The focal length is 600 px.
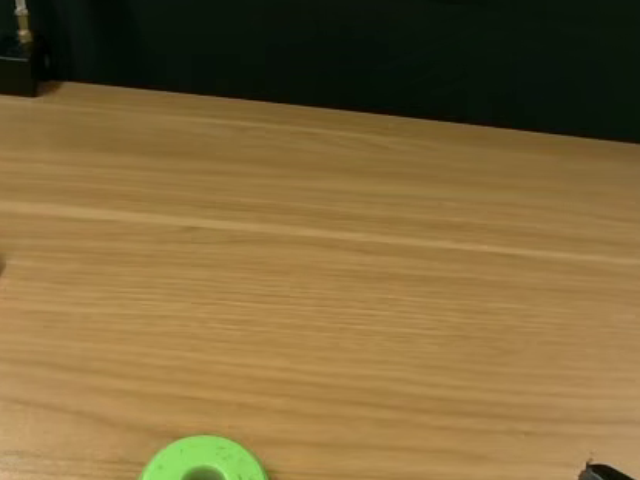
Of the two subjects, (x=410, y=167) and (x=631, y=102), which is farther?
(x=631, y=102)

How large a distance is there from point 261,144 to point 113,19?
0.703 feet

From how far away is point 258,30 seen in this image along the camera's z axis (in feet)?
1.989

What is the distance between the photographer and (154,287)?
1.135ft

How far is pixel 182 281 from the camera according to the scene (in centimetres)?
35.4

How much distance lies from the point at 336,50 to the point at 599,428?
443 millimetres

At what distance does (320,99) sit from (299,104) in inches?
0.85

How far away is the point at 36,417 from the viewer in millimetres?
258

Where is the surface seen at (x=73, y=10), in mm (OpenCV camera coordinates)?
(-243, -226, 585)

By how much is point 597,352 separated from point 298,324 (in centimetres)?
17.8

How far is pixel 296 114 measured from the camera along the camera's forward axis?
0.593 meters

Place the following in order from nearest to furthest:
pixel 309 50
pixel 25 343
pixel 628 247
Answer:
pixel 25 343, pixel 628 247, pixel 309 50

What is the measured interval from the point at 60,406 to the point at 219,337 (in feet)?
0.292

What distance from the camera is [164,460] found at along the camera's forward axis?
22.7 centimetres

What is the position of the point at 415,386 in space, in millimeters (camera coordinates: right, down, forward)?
(49, 77, 311)

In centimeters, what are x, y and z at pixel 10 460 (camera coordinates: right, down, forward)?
(-13.1, 9.3, 23.8)

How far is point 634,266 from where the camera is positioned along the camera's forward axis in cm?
44.9

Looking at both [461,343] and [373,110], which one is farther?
[373,110]

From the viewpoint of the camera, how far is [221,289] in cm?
35.4

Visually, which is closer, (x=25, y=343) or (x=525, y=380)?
(x=25, y=343)

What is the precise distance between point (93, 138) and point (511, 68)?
0.418 metres

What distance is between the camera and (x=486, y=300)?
0.385 m

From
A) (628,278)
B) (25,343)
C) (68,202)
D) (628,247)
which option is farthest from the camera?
(628,247)
